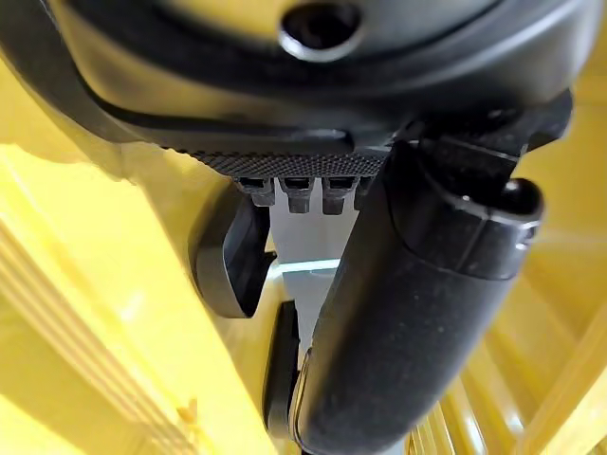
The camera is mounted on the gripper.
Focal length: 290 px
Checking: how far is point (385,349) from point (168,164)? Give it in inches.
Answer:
11.6 inches.
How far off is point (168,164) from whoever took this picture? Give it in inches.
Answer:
11.5 inches.
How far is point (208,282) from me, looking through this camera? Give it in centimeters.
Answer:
32.1 centimeters.
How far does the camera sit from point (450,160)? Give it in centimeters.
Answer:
6.1 centimeters.
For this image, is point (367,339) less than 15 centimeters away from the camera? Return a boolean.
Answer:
True
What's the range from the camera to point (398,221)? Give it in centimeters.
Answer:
6.5 centimeters.
